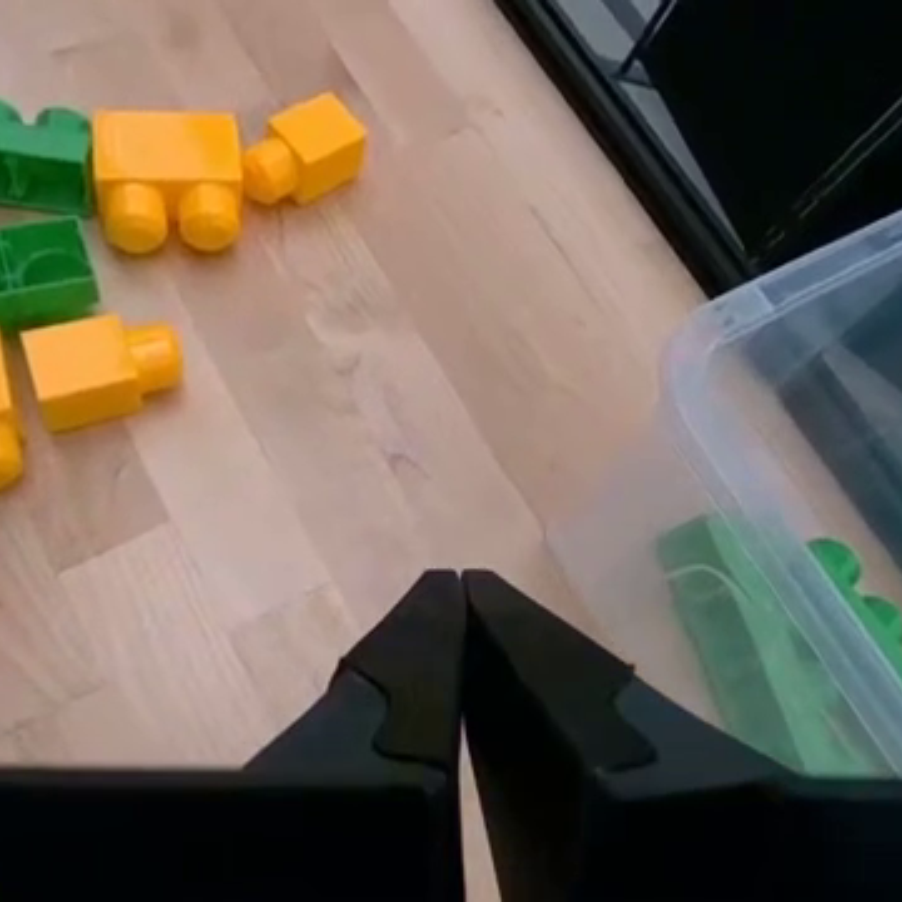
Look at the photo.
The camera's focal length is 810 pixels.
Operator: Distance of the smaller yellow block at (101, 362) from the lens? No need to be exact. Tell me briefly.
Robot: Depth: 312 mm.
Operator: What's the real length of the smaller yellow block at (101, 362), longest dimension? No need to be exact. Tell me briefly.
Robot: About 56 mm, I think.
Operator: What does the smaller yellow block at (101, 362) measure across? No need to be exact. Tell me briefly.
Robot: 39 mm wide.
